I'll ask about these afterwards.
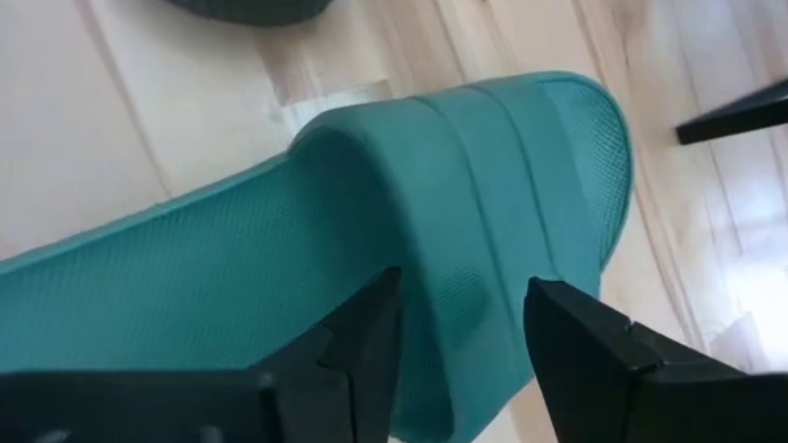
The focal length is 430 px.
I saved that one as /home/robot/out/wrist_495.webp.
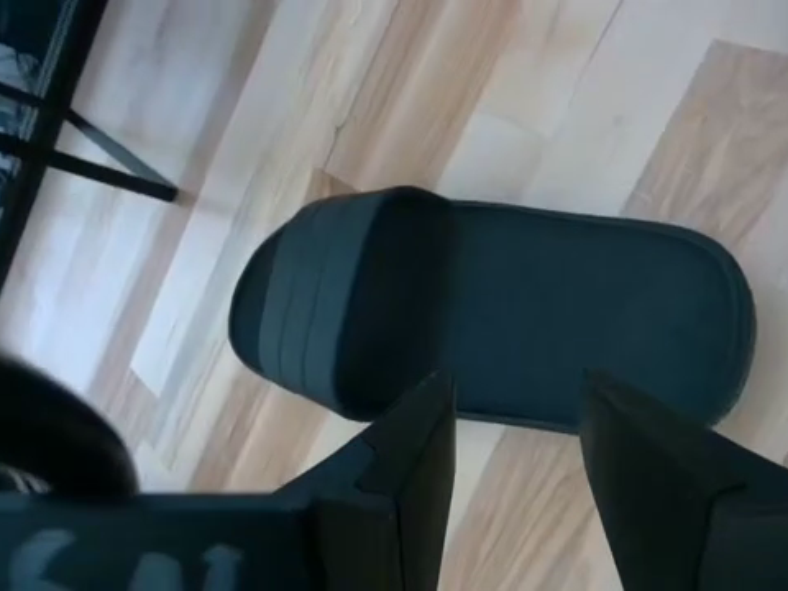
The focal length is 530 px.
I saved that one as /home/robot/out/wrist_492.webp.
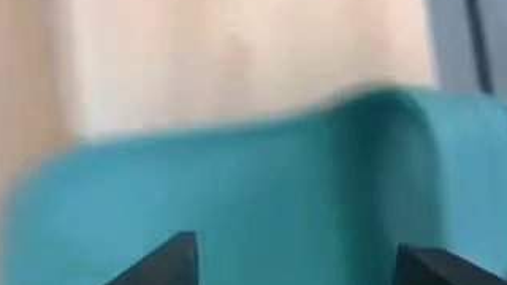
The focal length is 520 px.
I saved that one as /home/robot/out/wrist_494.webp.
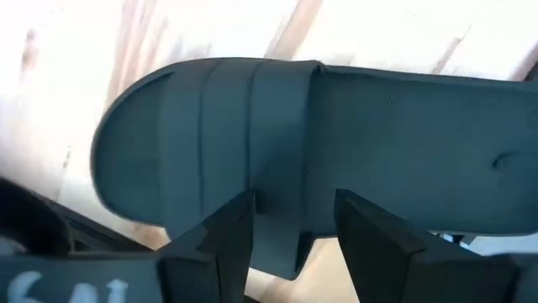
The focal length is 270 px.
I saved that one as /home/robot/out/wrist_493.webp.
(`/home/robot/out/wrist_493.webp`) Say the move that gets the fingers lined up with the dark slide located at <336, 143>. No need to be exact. right: 20 millimetres; up: 17 millimetres
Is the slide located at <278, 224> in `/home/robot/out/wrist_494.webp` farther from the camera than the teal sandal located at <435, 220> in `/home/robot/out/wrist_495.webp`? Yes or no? yes
